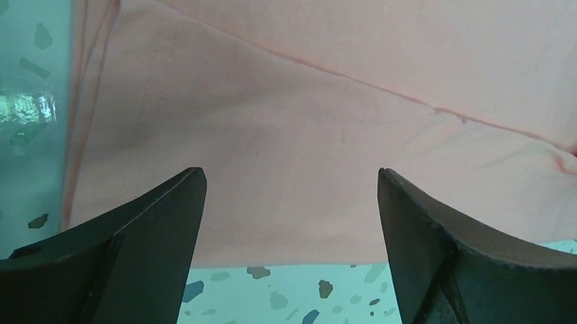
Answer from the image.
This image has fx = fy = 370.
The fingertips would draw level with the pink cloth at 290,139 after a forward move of 4.9 centimeters.
